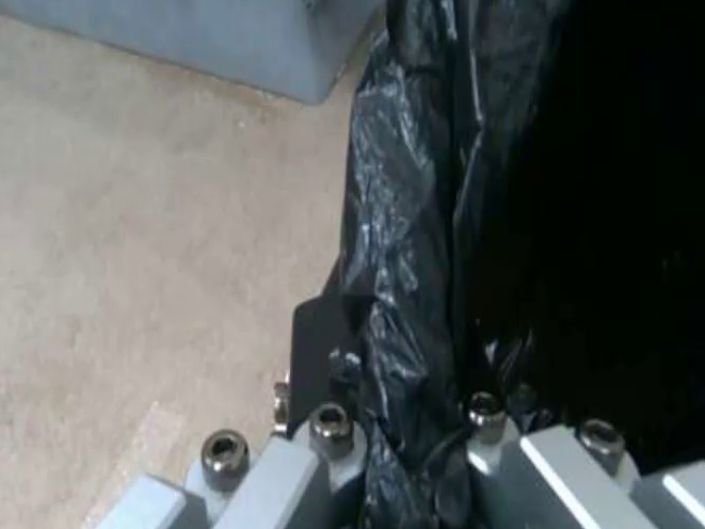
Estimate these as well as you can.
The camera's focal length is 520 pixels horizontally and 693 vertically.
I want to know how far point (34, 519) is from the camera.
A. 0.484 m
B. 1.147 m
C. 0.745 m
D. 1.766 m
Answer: A.
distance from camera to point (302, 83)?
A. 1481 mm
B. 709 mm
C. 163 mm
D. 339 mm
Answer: B.
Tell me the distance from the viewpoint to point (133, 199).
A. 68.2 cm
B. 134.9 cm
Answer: A.
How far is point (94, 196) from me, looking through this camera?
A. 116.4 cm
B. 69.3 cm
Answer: B.
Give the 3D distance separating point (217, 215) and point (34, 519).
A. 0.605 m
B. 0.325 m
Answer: B.
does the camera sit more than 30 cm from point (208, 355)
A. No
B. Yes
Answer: B.
